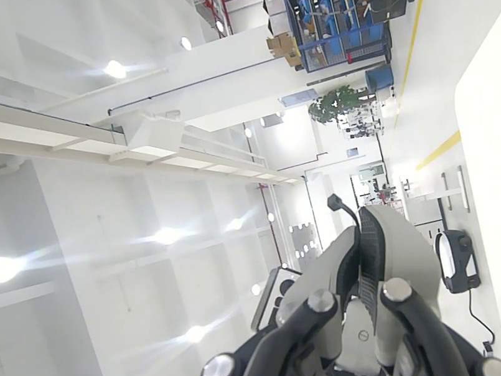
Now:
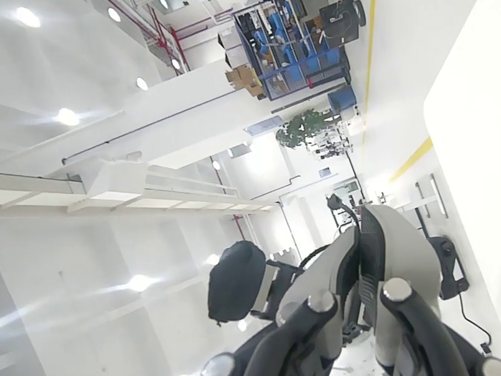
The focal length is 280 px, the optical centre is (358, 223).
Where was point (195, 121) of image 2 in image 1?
[233, 86]
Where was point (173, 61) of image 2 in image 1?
[218, 23]
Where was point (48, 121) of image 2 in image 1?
[98, 72]
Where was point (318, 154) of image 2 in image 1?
[348, 132]
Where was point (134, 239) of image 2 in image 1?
[166, 194]
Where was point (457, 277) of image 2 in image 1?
[470, 273]
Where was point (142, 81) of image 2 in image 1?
[187, 41]
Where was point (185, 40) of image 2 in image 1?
[231, 2]
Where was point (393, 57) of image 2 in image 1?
[437, 38]
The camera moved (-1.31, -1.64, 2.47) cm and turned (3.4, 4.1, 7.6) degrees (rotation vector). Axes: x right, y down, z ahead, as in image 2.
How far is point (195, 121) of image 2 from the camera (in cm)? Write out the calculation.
In image 1: (233, 86)
Lens distortion: small
Corrected for the turn = (233, 86) rotated by (-3.4, -4.1, -7.6) degrees = (195, 120)
Disparity in y = 120 - 121 = -1 px, too small to triangulate
Estimated depth ~ 459.2 cm
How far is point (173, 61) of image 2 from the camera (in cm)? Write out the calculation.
In image 1: (218, 23)
Lens distortion: small
Corrected for the turn = (218, 23) rotated by (-3.4, -4.1, -7.6) degrees = (173, 61)
Disparity in x = 173 - 173 = 0 px, too small to triangulate
Estimated depth ~ 640.9 cm
